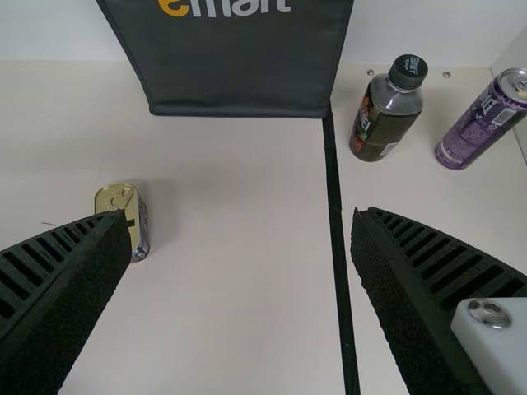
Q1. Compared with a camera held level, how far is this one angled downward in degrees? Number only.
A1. 64

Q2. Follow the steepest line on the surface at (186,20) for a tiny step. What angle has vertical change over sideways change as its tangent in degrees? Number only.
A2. 88

